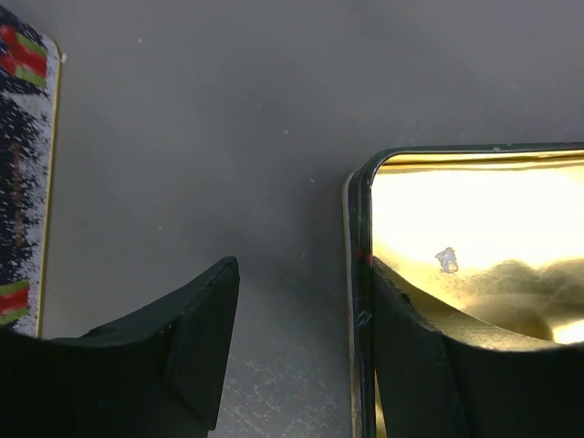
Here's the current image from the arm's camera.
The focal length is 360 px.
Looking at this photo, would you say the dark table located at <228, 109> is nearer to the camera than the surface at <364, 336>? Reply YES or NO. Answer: NO
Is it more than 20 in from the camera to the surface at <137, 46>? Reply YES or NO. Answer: NO
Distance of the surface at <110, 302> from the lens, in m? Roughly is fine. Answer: approximately 0.19 m
